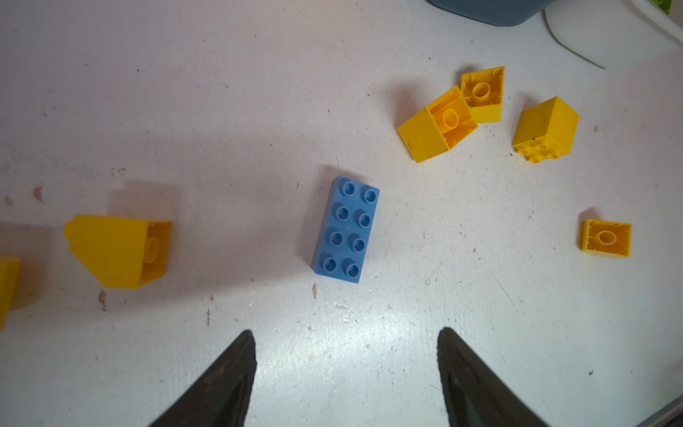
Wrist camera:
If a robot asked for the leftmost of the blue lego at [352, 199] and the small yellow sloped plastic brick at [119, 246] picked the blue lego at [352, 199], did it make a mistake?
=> Yes
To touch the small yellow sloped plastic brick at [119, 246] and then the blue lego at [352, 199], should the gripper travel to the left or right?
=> Right
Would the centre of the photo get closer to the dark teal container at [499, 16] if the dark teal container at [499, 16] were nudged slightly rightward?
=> No
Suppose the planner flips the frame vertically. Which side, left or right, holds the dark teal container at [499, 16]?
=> Right
